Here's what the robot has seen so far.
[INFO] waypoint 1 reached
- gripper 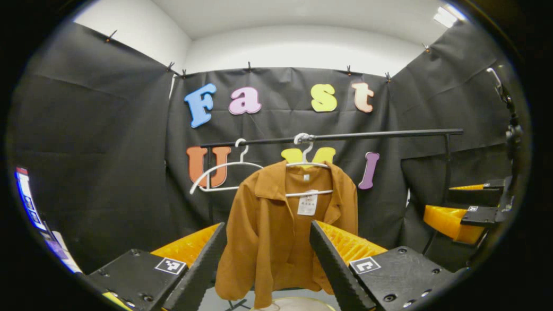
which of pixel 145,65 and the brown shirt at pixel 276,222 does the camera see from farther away pixel 145,65
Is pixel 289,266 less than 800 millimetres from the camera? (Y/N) Y
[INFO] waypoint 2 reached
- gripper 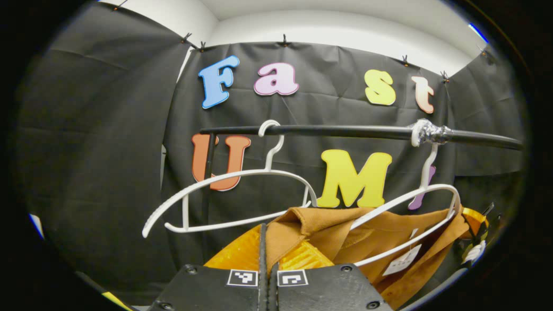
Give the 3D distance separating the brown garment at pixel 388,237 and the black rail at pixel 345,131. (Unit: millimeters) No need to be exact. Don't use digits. one hundred sixty-three millimetres
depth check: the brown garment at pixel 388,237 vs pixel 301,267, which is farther the brown garment at pixel 388,237
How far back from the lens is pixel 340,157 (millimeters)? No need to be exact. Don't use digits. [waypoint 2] six hundred ninety-three millimetres
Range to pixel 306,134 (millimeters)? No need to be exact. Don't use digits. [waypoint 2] two hundred thirty-seven millimetres
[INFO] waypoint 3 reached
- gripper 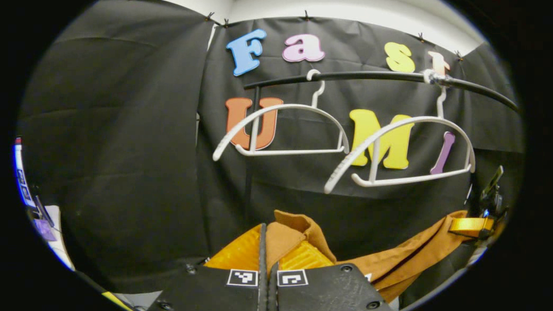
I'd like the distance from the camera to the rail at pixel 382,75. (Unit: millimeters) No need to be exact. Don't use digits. two hundred six millimetres
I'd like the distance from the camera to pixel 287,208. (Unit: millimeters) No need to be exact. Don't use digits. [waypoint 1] four hundred fifteen millimetres
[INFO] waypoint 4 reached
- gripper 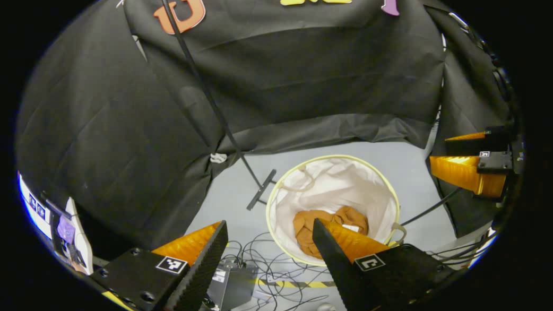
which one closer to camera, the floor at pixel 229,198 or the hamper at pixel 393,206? the hamper
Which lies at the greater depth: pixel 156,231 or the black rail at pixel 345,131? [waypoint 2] pixel 156,231
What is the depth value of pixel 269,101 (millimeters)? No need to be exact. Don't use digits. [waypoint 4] eight hundred twenty-seven millimetres
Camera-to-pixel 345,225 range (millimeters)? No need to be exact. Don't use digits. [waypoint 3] seven hundred nineteen millimetres
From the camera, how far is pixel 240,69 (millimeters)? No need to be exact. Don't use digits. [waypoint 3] seven hundred eighty-five millimetres
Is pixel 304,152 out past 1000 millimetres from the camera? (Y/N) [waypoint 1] N
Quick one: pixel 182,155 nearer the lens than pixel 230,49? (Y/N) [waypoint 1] Y
